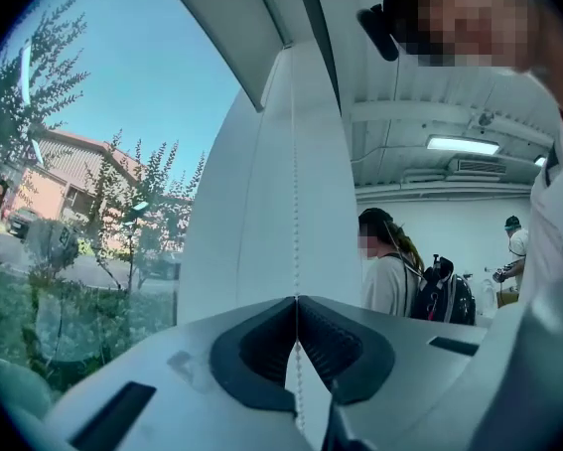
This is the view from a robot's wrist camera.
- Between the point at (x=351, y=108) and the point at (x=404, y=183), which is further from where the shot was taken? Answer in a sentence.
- The point at (x=404, y=183) is the more distant one.
